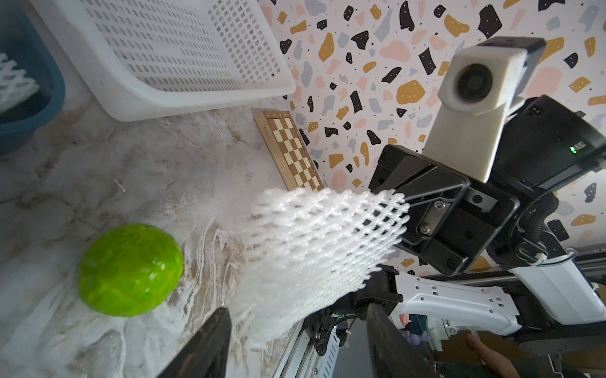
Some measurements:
Of the pair the custard apple seen at <130, 270> and point <193, 207>, the one farther out is point <193, 207>.
Of the two, point <410, 231> and point <80, 93>, the one nearest the camera is point <410, 231>.
By my estimate, point <536, 236> is 212 millimeters from the camera.
Of the two, point <369, 171> and point <112, 329>, the one nearest the camera is point <112, 329>.
In camera coordinates, point <444, 63> has a depth of 505 millimeters.
The Euclidean distance from the custard apple seen at <130, 270> to point <536, 236> measures 369 millimeters.
